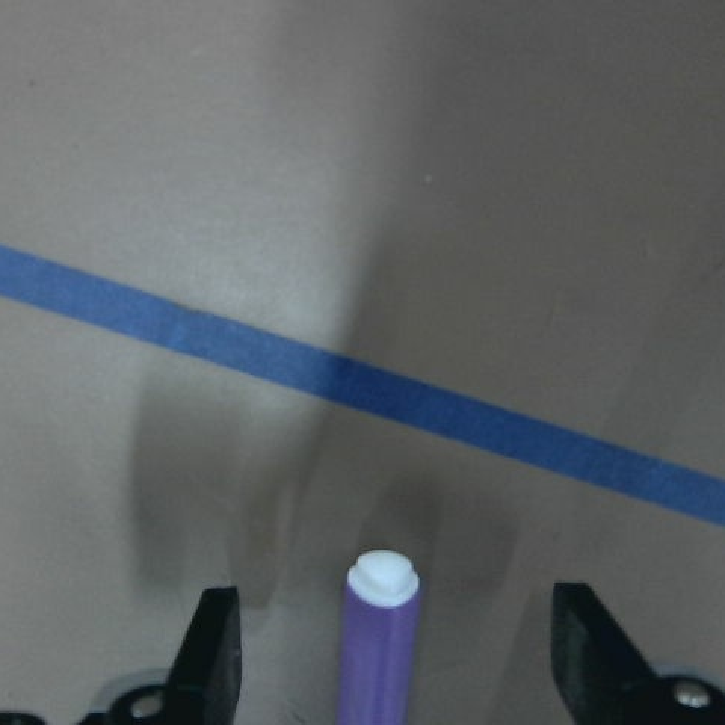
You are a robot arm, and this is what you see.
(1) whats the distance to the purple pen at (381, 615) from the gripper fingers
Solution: 0.015 m
